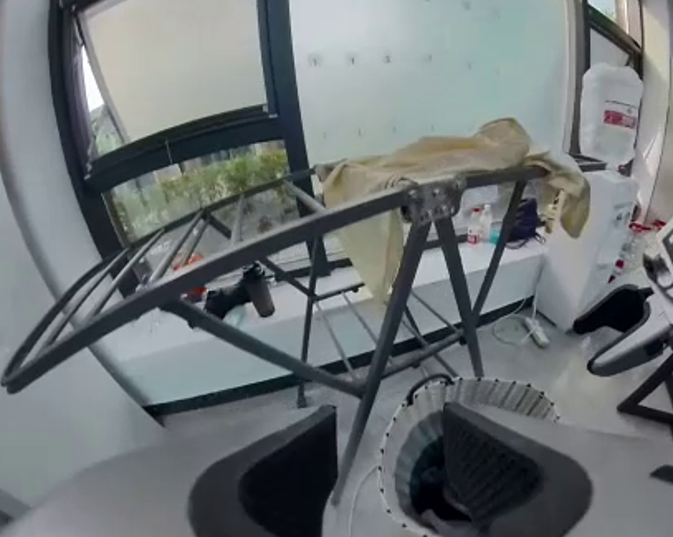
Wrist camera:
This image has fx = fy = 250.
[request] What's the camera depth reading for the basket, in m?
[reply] Around 0.527 m
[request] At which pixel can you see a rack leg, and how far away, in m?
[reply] [382, 346], 0.370 m
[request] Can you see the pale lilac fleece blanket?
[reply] No
